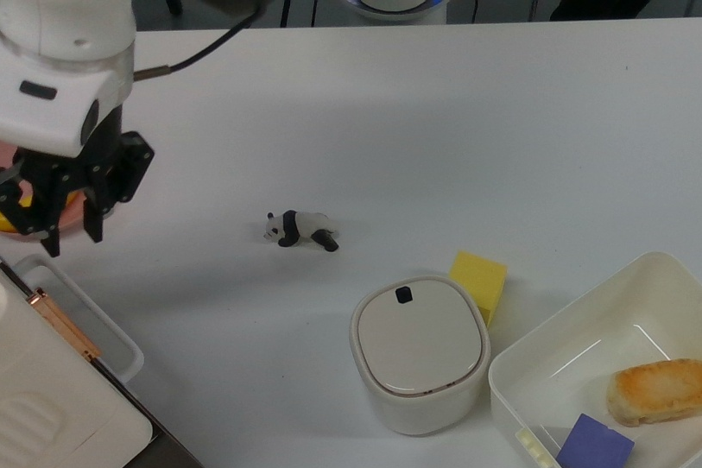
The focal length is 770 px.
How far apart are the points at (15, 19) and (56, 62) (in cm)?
3.3
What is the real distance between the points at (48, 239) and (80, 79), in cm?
20.4
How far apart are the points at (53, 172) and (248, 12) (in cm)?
19.9
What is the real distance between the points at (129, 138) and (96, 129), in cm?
8.9
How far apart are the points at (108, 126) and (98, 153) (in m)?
0.025
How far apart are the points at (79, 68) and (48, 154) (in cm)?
9.0
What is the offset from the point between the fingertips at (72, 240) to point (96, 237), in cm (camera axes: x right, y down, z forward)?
2.0, -0.3, 0.3
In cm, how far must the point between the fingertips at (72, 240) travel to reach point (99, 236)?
2.4
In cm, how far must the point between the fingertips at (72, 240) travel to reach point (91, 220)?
2.6
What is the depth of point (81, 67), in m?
0.509
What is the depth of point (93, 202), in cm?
67.1
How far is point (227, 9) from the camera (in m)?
0.564
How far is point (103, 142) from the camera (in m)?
0.580
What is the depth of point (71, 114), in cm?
50.3
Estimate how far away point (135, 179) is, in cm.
67.1
